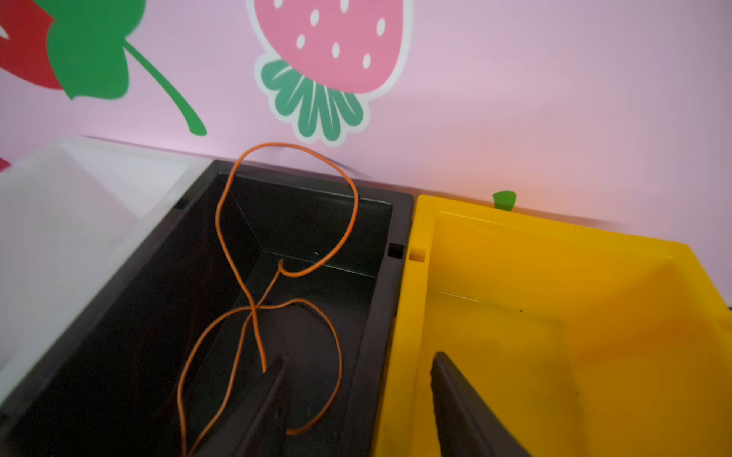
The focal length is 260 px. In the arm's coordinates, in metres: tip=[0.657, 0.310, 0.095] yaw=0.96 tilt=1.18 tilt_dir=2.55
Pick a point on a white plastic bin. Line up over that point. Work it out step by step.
White plastic bin: at (59, 218)
Spot straight below the gripper: (358, 368)
Gap right in the image: about -0.209 m
Gap up in the image: about 0.096 m
Image right, in the arm's axes = (cos(yaw), sin(yaw)) = (cos(0.96), sin(0.96)) = (0.574, 0.819)
Image up, in the arm's axes = (-sin(yaw), cos(yaw)) = (-0.819, 0.574)
Move = gap right * image right + gap up * image up = -0.209 * (0.574, 0.819) + 0.096 * (-0.819, 0.574) = (-0.199, -0.116) m
New position = tip + move = (0.657, 0.310) + (-0.199, -0.116) = (0.458, 0.194) m
Length of the move = sqrt((-0.199)^2 + (-0.116)^2) = 0.230 m
Lined up to begin with (within 0.02 m)? 0.230 >= 0.02, so no
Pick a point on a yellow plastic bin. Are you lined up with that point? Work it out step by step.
Yellow plastic bin: at (554, 256)
Spot straight below the gripper: (358, 368)
Gap right in the image: about 0.098 m
Gap up in the image: about 0.048 m
Image right, in the arm's axes = (cos(yaw), sin(yaw)) = (cos(0.96), sin(0.96)) = (0.574, 0.819)
Image up, in the arm's axes = (-sin(yaw), cos(yaw)) = (-0.819, 0.574)
Move = gap right * image right + gap up * image up = 0.098 * (0.574, 0.819) + 0.048 * (-0.819, 0.574) = (0.017, 0.108) m
New position = tip + move = (0.657, 0.310) + (0.017, 0.108) = (0.674, 0.418) m
Length of the move = sqrt(0.017^2 + 0.108^2) = 0.109 m
Lined up (within 0.02 m)? 0.109 >= 0.02, so no
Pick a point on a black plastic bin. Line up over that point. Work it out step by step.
Black plastic bin: at (119, 316)
Spot straight below the gripper: (358, 368)
Gap right in the image: about -0.098 m
Gap up in the image: about 0.018 m
Image right, in the arm's axes = (cos(yaw), sin(yaw)) = (cos(0.96), sin(0.96)) = (0.574, 0.819)
Image up, in the arm's axes = (-sin(yaw), cos(yaw)) = (-0.819, 0.574)
Move = gap right * image right + gap up * image up = -0.098 * (0.574, 0.819) + 0.018 * (-0.819, 0.574) = (-0.071, -0.070) m
New position = tip + move = (0.657, 0.310) + (-0.071, -0.070) = (0.586, 0.240) m
Length of the move = sqrt((-0.071)^2 + (-0.070)^2) = 0.100 m
Lined up to begin with (within 0.02 m)? 0.100 >= 0.02, so no
